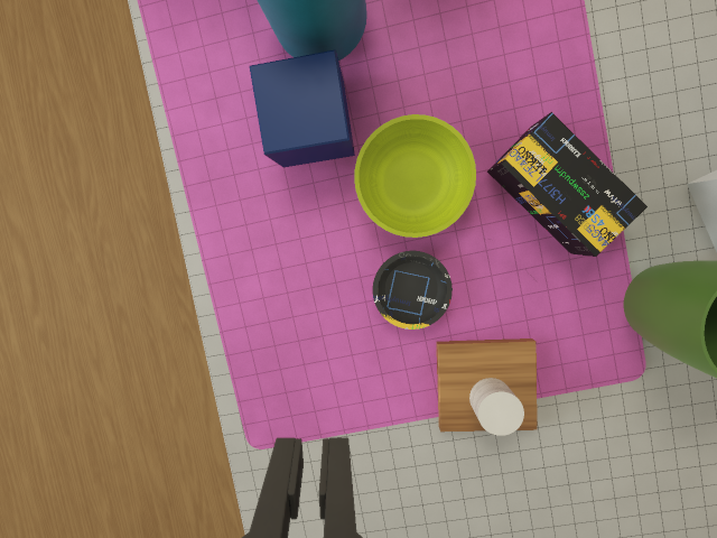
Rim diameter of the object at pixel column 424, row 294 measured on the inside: 1.9 inches
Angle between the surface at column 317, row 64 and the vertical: 90 deg
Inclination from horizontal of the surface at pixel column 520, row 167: 0 deg
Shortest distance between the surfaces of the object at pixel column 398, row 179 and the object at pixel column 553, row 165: 0.5 inches
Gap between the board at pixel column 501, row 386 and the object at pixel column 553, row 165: 2.6 inches
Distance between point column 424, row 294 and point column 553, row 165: 4.7 inches
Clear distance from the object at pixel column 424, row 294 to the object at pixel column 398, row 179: 0.5 inches
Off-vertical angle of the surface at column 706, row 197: 0 deg
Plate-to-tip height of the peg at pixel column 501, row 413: 1.0 inches
